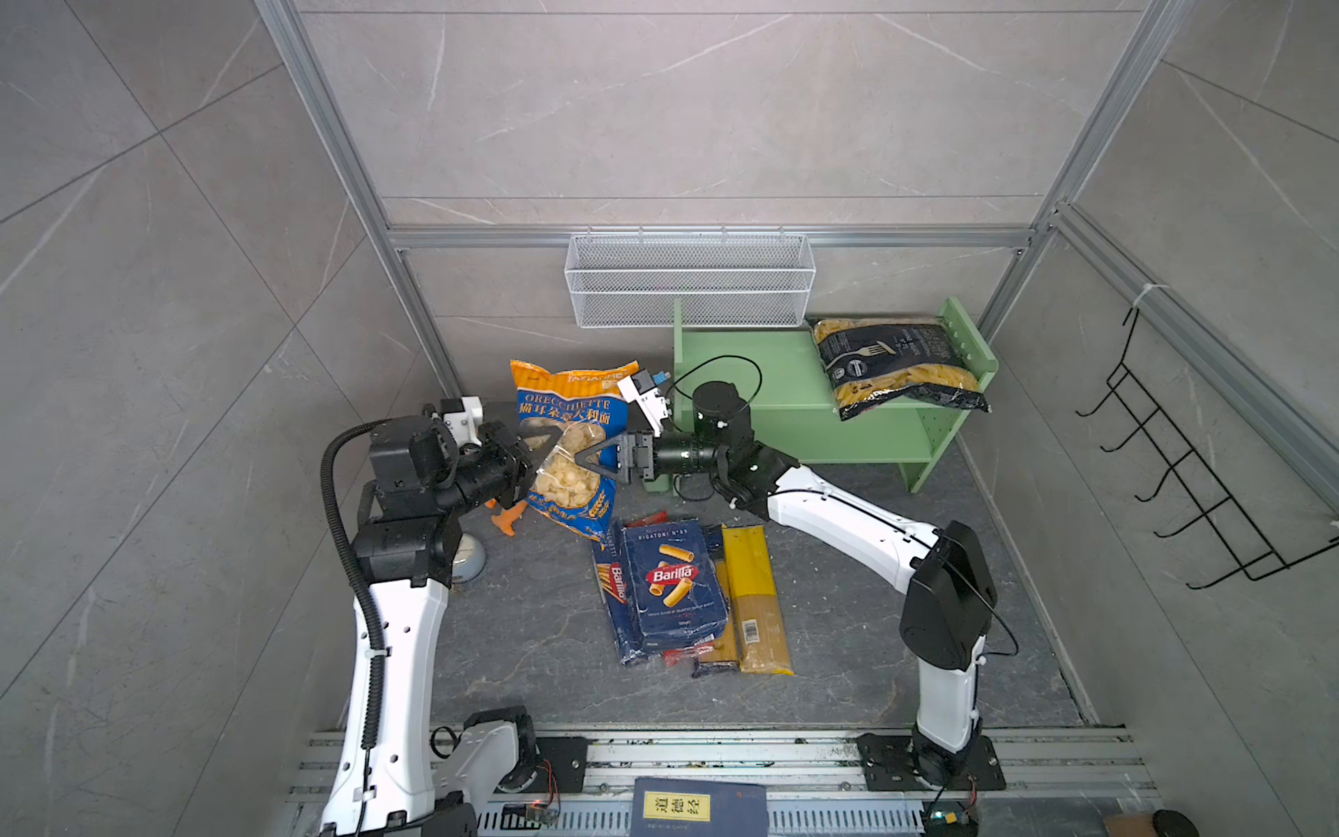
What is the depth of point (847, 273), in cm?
100.7
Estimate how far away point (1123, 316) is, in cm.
74.6
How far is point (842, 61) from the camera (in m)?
0.741
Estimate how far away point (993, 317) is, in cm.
105.9
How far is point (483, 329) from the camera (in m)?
1.111
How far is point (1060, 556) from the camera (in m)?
0.920
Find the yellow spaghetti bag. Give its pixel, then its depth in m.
(762, 649), 0.833 m
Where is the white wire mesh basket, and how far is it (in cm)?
(621, 268), 93.5 cm
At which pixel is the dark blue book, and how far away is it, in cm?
(661, 807), 70.3 cm
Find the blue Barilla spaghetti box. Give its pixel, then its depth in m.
(644, 549), 0.876 m
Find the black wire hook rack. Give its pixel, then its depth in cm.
(1248, 552), 61.1 cm
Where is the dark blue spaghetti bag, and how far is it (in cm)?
(724, 658), 82.3 cm
